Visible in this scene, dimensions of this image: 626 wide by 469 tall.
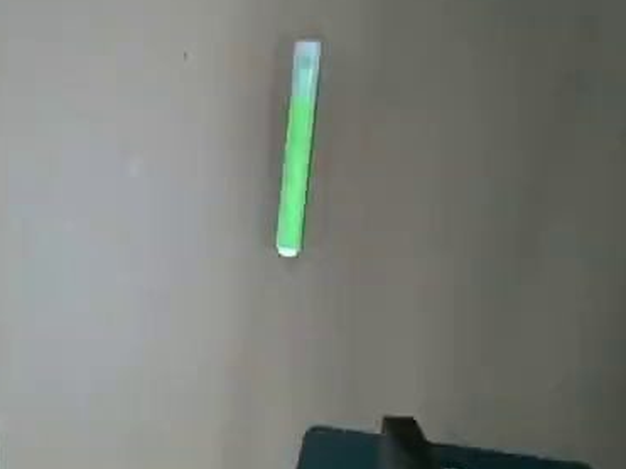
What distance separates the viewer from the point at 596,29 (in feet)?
1.346

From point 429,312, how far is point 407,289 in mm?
23

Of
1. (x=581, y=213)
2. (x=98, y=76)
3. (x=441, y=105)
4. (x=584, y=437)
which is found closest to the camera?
(x=98, y=76)

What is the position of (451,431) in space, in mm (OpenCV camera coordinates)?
(93, 135, 470)

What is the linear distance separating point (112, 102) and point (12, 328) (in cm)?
16.6

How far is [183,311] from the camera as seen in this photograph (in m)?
0.427

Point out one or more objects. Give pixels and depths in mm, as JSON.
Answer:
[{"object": "green pen", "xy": [299, 150], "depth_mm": 404}]

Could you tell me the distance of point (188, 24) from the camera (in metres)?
0.381

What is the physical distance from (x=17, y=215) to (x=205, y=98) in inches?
5.56

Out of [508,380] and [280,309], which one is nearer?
[280,309]

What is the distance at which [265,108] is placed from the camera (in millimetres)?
399

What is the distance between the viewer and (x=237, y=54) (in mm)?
389

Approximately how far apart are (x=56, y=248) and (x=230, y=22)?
18.0cm

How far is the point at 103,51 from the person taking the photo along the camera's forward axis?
0.379 metres

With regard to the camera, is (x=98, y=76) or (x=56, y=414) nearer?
(x=98, y=76)

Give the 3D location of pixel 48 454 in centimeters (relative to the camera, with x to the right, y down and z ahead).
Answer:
(-18.6, 15.5, 44.3)

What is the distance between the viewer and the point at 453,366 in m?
0.458

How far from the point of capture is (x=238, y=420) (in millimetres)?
452
